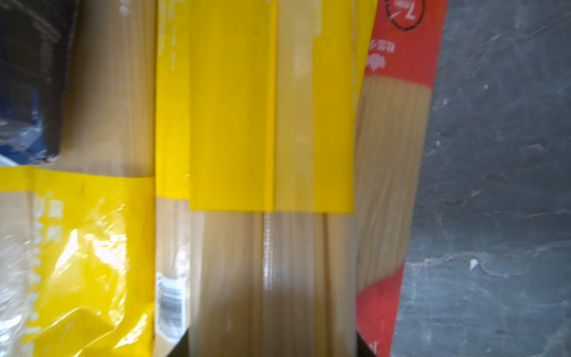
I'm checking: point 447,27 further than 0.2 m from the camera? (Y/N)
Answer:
N.
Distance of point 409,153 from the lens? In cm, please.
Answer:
About 11 cm.
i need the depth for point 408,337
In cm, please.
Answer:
About 15 cm.
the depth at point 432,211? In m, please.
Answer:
About 0.14 m.
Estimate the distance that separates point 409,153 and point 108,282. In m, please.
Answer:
About 0.19 m.
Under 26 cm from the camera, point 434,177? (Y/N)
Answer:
Y.
